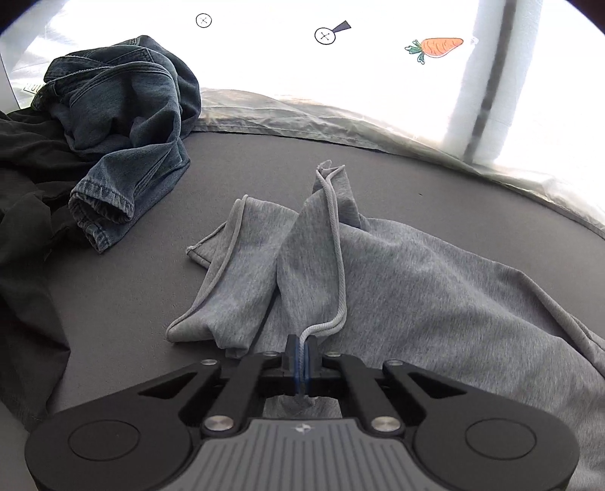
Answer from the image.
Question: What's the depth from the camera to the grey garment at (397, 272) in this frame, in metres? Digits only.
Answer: 0.199

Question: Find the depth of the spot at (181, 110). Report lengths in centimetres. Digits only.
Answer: 36.1

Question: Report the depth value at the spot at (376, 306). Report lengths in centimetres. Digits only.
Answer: 19.3

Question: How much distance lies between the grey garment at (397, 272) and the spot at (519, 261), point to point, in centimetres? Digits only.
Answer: 19.8

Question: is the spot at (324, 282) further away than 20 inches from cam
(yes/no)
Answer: no

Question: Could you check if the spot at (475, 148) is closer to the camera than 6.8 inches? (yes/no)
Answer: no

